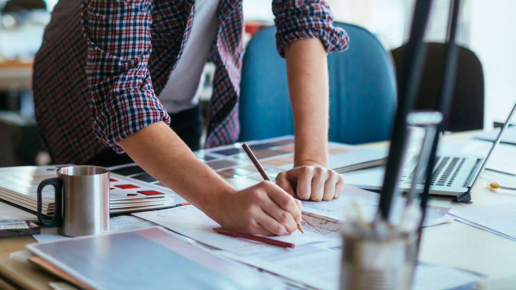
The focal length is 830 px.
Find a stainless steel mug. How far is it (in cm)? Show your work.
Pixel: (78, 200)
Edge pixels: (69, 236), (88, 165)
Span in the image = sqrt((88 - 69)^2 + (236 - 165)^2) = 73 px
Actual span ≈ 9.7 cm
Distance from the camera = focal length * actual span / span in the image = 830 * 9.7 / 73 = 110.3 cm
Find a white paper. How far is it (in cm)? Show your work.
Pixel: (207, 235)
Edge pixels: (133, 214), (336, 237)
Span in the image = sqrt((336 - 133)^2 + (237 - 214)^2) = 204 px
Actual span ≈ 28.0 cm
Distance from the camera = focal length * actual span / span in the image = 830 * 28.0 / 204 = 113.9 cm
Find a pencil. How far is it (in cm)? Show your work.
Pixel: (264, 173)
Edge pixels: (243, 144), (304, 232)
Span in the image = sqrt((304 - 243)^2 + (232 - 144)^2) = 107 px
Actual span ≈ 16.2 cm
Distance from the camera = focal length * actual span / span in the image = 830 * 16.2 / 107 = 125.7 cm
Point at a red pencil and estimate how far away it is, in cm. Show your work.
Pixel: (255, 237)
Edge pixels: (214, 229), (295, 246)
Span in the image = sqrt((295 - 214)^2 + (246 - 229)^2) = 83 px
Actual span ≈ 11.1 cm
Distance from the camera = focal length * actual span / span in the image = 830 * 11.1 / 83 = 111.0 cm
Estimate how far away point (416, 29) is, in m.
0.775
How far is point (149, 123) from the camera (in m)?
1.214
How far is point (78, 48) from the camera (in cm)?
160.0
